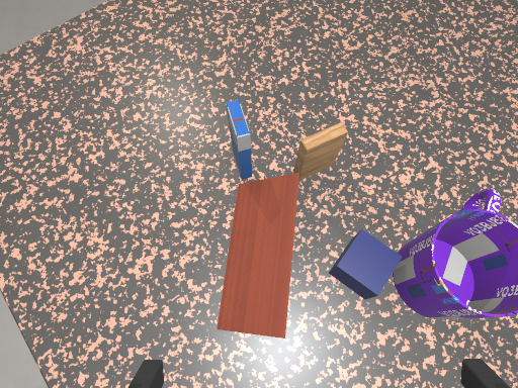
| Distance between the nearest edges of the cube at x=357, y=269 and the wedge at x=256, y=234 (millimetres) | 36 |
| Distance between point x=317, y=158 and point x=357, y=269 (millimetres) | 101 |
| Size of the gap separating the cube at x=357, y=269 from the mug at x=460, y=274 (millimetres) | 5 |
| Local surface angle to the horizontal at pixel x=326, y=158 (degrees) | 90 |
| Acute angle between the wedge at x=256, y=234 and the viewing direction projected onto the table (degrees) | 6 |
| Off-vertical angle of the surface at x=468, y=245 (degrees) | 1 |
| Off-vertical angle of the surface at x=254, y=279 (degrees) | 52 |
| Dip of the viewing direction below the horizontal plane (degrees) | 69 |
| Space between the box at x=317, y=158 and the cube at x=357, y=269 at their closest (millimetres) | 72 |
